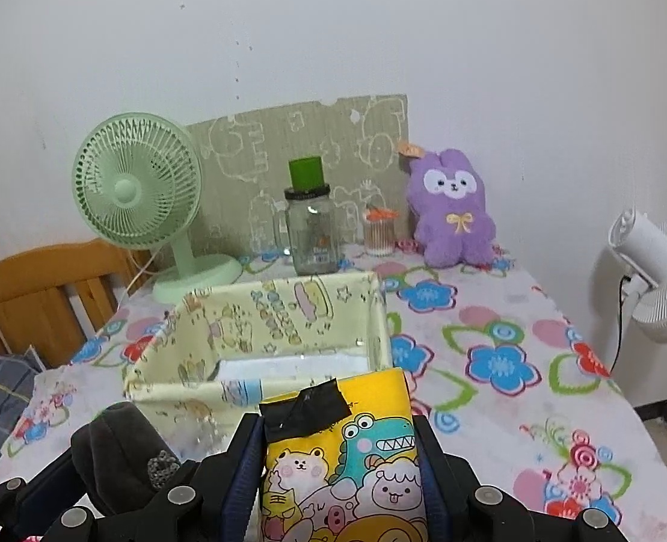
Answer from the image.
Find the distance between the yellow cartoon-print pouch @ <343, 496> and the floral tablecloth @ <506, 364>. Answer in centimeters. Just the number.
31.9
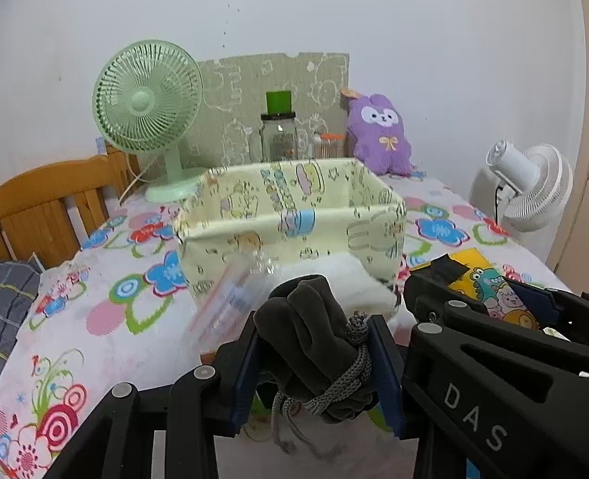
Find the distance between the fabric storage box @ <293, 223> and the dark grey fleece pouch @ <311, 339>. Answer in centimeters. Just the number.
13.0
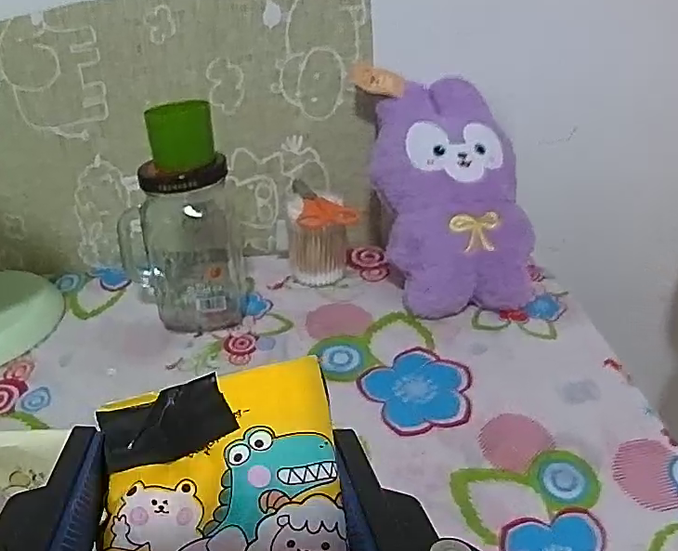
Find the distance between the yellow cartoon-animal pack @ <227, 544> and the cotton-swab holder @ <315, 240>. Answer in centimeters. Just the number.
43.2
